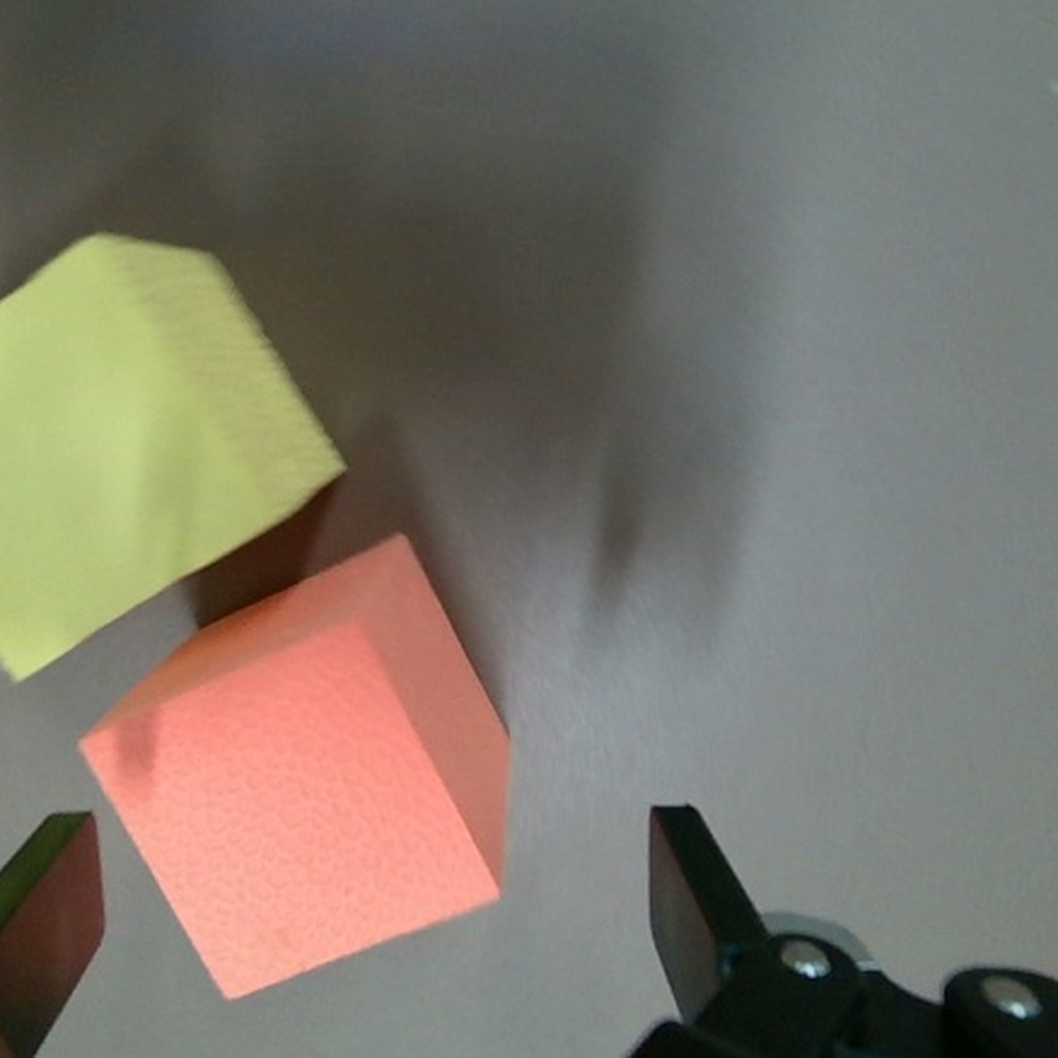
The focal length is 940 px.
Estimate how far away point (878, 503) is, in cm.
20.8
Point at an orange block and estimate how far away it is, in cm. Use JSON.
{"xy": [300, 774], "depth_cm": 17.1}
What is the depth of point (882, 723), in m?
0.22
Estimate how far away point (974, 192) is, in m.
0.20
